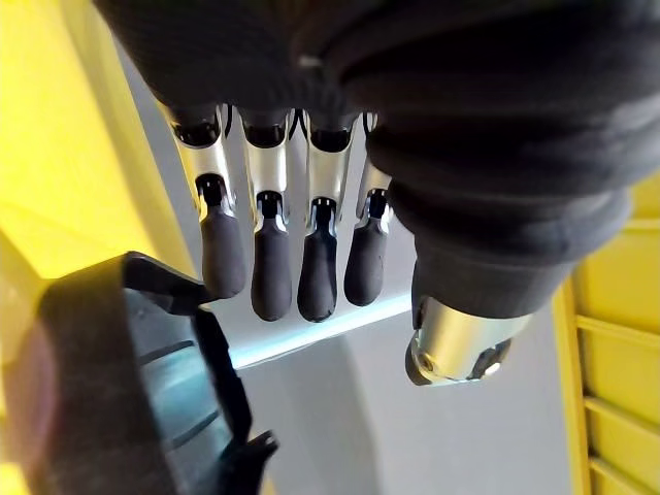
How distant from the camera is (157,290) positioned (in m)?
0.153

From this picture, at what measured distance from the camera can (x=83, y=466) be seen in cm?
7.9

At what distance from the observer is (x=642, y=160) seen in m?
0.049

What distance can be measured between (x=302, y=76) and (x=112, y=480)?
11.2cm

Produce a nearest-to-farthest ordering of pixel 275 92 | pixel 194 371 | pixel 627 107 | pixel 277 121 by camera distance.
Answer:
pixel 627 107
pixel 275 92
pixel 277 121
pixel 194 371

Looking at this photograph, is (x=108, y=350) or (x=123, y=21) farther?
(x=108, y=350)

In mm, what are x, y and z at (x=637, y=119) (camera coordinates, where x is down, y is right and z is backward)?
(-21, 44, -46)

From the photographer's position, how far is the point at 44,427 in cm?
7.5

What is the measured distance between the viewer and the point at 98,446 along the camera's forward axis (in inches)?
3.23

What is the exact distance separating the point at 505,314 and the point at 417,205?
0.156ft

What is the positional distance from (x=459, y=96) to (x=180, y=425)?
151 mm

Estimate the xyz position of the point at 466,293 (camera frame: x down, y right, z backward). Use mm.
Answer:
(10, 36, -88)

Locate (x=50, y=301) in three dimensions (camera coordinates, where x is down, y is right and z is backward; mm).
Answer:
(13, -86, -93)

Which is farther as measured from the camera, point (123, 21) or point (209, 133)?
point (209, 133)

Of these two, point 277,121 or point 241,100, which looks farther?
point 277,121

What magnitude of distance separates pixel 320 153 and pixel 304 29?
10.0 centimetres

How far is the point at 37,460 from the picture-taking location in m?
0.071

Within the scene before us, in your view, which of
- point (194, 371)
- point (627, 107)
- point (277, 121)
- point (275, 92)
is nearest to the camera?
point (627, 107)

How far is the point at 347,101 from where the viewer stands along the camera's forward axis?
6.2 centimetres

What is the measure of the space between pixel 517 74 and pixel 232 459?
0.194 m

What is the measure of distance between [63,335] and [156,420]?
1.40 inches

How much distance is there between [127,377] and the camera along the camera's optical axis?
9.1cm

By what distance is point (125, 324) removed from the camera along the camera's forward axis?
9.8cm
